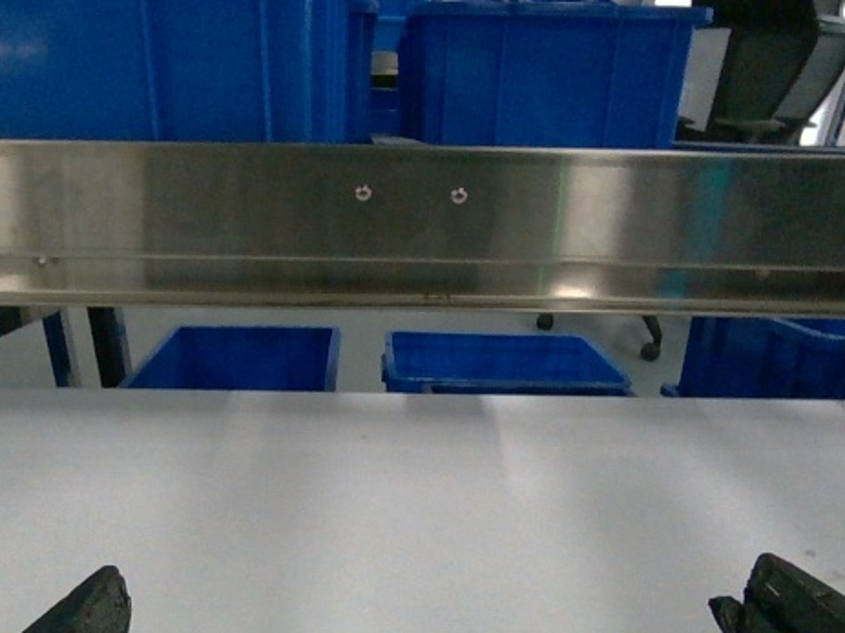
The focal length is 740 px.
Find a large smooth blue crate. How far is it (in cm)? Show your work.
Location: (557, 92)
Edge pixels: (400, 73), (683, 73)
Apparent span = 683 - 400 = 283 px
True span: about 34.0 cm
Depth = focal length * true span / apparent span = 740 * 34.0 / 283 = 88.9 cm
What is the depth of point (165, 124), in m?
0.431
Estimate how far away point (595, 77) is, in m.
0.893
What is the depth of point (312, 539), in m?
0.413
